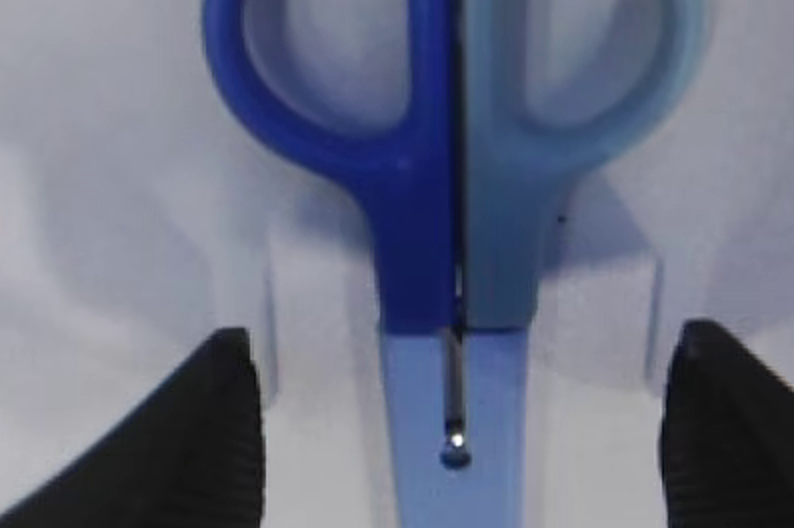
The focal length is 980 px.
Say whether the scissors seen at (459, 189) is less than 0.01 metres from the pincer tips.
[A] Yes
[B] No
[B] No
